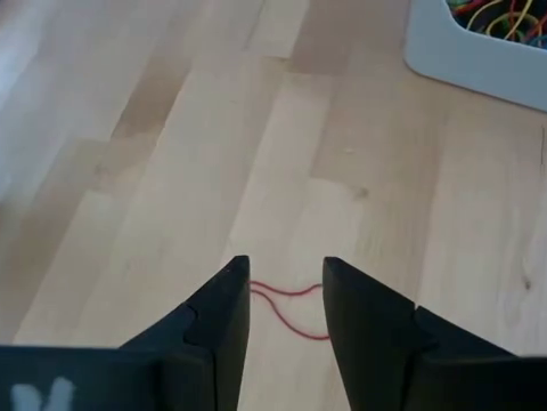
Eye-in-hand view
Question: Estimate depth: point (226, 152).
Answer: Roughly 0.316 m.

Question: Give me the depth of point (359, 139).
Answer: Point (359, 139) sits about 0.309 m away.

Question: How much extra distance from the camera does point (7, 81) have compared with point (468, 51)?
Answer: The gap is 0.096 m.

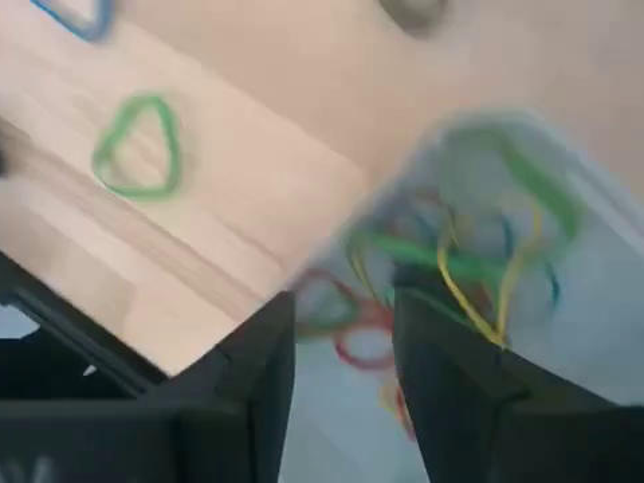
Question: Estimate depth: point (0, 392).
Answer: Roughly 0.304 m.

Question: Give me the depth of point (485, 377).
Answer: Point (485, 377) sits about 0.067 m away.

Question: How much extra distance from the camera does point (248, 283) have compared with point (611, 297)?
Answer: The gap is 0.053 m.

